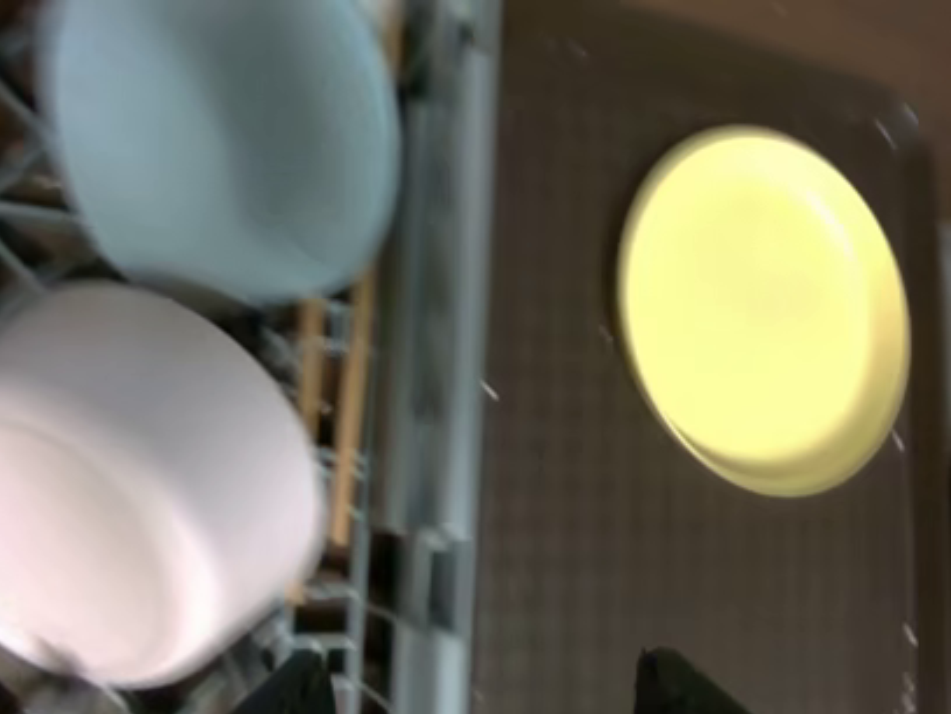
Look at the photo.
Which side of the yellow plate at x=763, y=299 do I nudge, left or right, so it ends up farther from the middle of the image?

Left

Where should a robot be, right or left of the white bowl at x=106, y=493, to push it away from the side edge of the picture it's nearest?

Left

